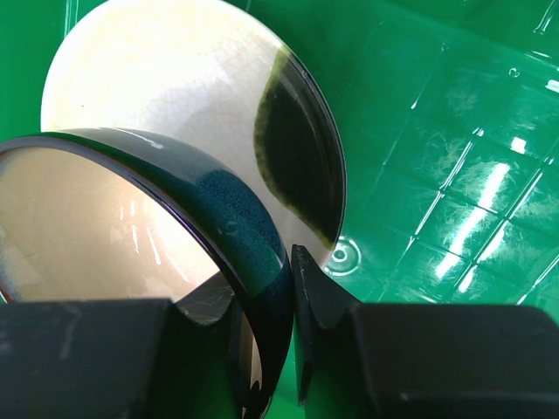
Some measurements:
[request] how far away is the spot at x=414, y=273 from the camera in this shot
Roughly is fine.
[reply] Around 166 millimeters.
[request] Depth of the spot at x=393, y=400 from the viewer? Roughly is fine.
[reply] That's 29 millimeters.
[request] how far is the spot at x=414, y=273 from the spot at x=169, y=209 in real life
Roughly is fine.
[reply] Roughly 129 millimeters in a straight line.
